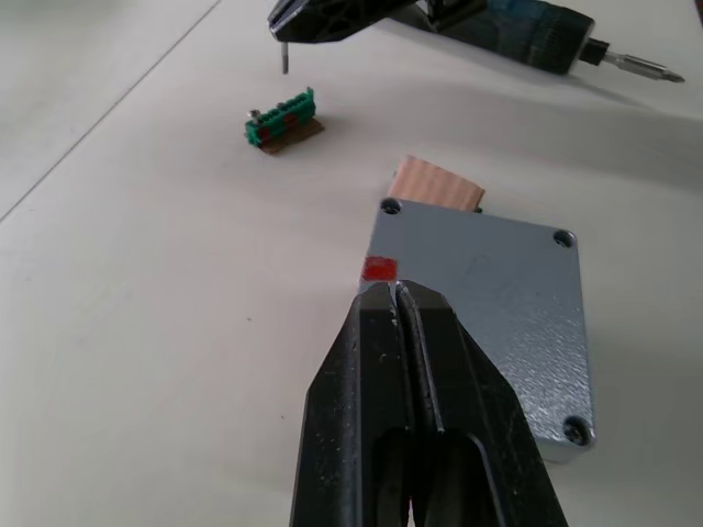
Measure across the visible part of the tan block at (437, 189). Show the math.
Physical span: about 4.4 cm
Opposite edges: (396, 174), (478, 204)
Apparent span = sqrt((478 - 396)^2 + (204 - 174)^2) = 87 px
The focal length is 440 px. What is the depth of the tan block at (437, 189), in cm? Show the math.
Depth = focal length * physical span / apparent span = 440 * 4.4 / 87 = 22.3 cm
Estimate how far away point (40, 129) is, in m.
0.27
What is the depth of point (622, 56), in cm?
30.3
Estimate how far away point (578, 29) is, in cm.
28.2
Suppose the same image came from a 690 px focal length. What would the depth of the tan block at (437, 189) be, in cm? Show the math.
Depth = focal length * physical span / apparent span = 690 * 4.4 / 87 = 34.9 cm
